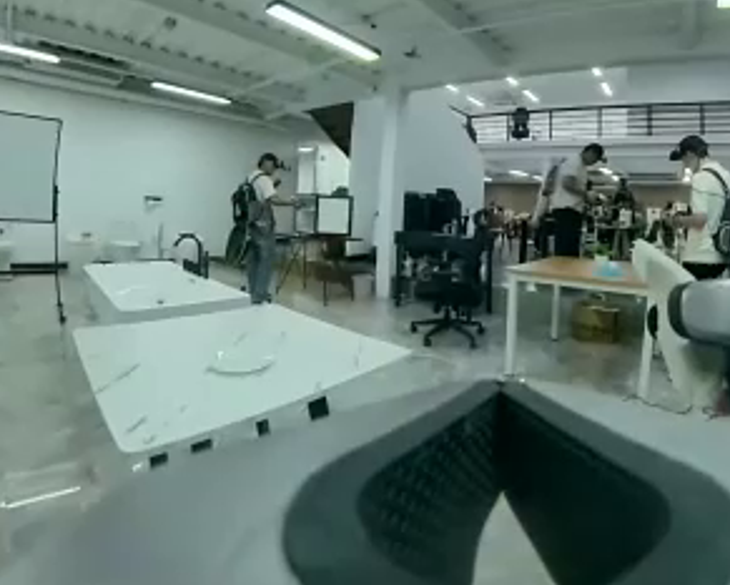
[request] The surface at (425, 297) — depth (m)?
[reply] 3.38 m
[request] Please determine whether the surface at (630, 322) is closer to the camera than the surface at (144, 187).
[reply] yes
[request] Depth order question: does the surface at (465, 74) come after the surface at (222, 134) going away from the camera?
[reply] no
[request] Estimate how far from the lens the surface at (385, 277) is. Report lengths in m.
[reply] 4.85 m
